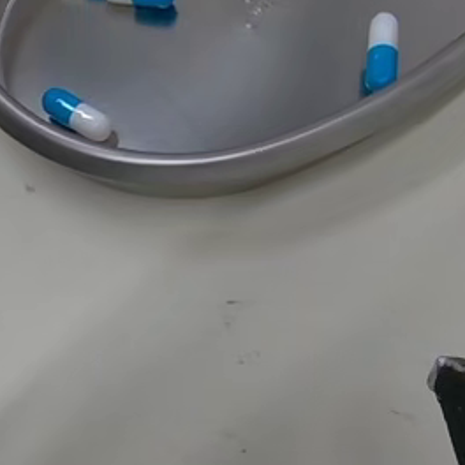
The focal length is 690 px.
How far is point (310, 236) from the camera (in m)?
0.160
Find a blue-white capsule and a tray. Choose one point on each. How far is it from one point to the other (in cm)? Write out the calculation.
Blue-white capsule: pixel (64, 106), depth ≈ 17.2 cm
Tray: pixel (228, 92), depth ≈ 17.7 cm
Difference across the image ≈ 4.2 cm
Depth difference = 17.7 - 17.2 = 0.5 cm
Total distance = √(difference across the image² + depth difference²) = √(4.2² + 0.5²) = 4.2 cm
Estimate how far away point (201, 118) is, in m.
0.175
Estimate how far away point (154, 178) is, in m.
0.151
